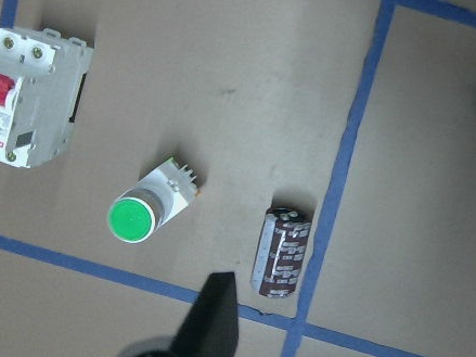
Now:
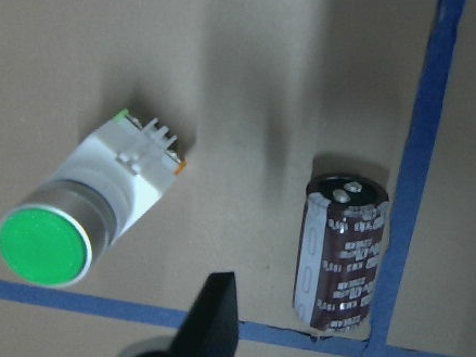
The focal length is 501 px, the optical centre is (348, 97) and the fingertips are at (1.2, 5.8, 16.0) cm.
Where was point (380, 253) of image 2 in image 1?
[304, 255]
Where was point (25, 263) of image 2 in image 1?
[120, 226]
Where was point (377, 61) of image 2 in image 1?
[313, 144]
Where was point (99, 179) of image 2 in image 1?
[159, 191]
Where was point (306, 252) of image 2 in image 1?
[261, 248]
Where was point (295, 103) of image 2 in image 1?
[265, 164]
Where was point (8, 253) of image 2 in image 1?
[113, 220]
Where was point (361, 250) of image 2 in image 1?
[292, 248]
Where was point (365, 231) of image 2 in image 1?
[295, 237]
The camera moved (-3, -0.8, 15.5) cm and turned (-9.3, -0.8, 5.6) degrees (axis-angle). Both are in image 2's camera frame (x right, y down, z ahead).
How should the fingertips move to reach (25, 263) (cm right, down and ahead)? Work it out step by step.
In image 1: (120, 226)
Lens distortion: small
Corrected for the turn = (120, 226) rotated by (9.3, 0.8, -5.6) degrees = (145, 162)
Shift in x = 145 - 25 = 120 px
Pixels from centre = 145 - 348 = -203 px
Depth = (focal length * move right - pixels from centre * move ahead) / shift = (501 * (-3) - (-203) * 15.5) / 120 = (-1503 - (-3146.5)) / 120 = 1643.5 / 120 = 13.7 cm
Right of the camera = (x - centre x) * depth / focal length = (25 - 348) * 13.7 / 501 = -8.8 cm
Down from the camera = (y - centre y) * depth / focal length = (263 - 97) * 13.7 / 501 = 4.5 cm
Offset = (right, down, depth) - fingertips = (-8.8, 4.5, 13.7) - (1.2, 5.8, 16.0) = (-10.0, -1.3, -2.3) cm
Would the fingertips close on that exact spot? no
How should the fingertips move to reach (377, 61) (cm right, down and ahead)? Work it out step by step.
In image 1: (313, 144)
Lens distortion: small
Corrected for the turn = (313, 144) rotated by (9.3, 0.8, -5.6) degrees = (321, 65)
Shift in x = 321 - 377 = -56 px
Pixels from centre = 321 - 348 = -27 px
Depth = (focal length * move right - pixels from centre * move ahead) / shift = (501 * (-3) - (-27) * 15.5) / (-56) = (-1503 - (-418.5)) / (-56) = -1084.5 / (-56) = 19.4 cm
Right of the camera = (x - centre x) * depth / focal length = (377 - 348) * 19.4 / 501 = 1.1 cm
Down from the camera = (y - centre y) * depth / focal length = (61 - 97) * 19.4 / 501 = -1.4 cm
Offset = (right, down, depth) - fingertips = (1.1, -1.4, 19.4) - (1.2, 5.8, 16.0) = (-0.1, -7.2, 3.4) cm
Would the fingertips close on that exact spot? no
